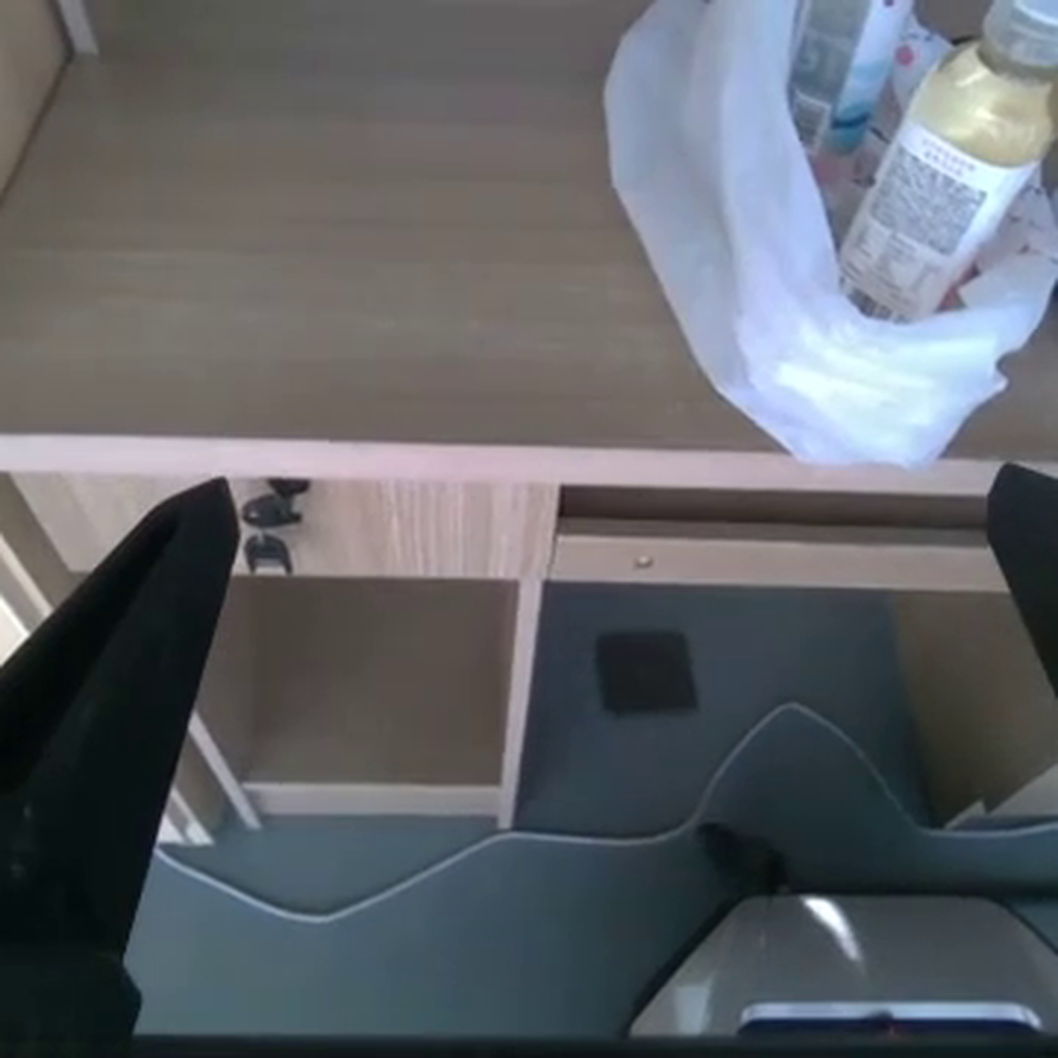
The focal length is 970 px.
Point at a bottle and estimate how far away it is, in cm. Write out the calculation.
Location: (977, 133)
Opposite edges: (904, 118), (1027, 180)
Apparent size = √((1027 − 904)² + (180 − 118)²) = 138 px
True size ≈ 6.2 cm
Distance = focal length × true size ÷ apparent size = 970 × 6.2 ÷ 138 = 43.6 cm
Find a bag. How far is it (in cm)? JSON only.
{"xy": [859, 386], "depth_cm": 42.7}
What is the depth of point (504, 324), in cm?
52.5
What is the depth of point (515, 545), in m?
0.57
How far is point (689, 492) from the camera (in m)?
0.57
